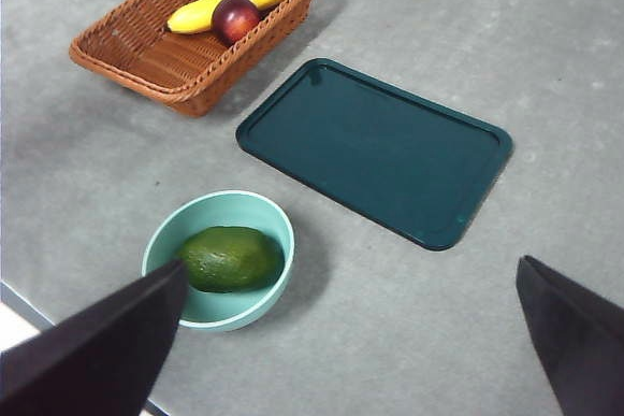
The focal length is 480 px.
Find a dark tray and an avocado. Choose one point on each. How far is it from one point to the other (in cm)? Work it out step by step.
Dark tray: pixel (409, 162), depth ≈ 49.7 cm
Avocado: pixel (228, 259), depth ≈ 39.0 cm
Difference in the image plane ≈ 17.6 cm
Depth difference = 49.7 - 39.0 = 10.7 cm
Straight-line distance = √(difference in the image plane² + depth difference²) = √(17.6² + 10.7²) = 20.6 cm
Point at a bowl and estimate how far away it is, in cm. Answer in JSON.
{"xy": [208, 311], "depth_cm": 40.1}
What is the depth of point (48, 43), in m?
0.671
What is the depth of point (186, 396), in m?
0.375
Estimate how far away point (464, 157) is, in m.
0.496
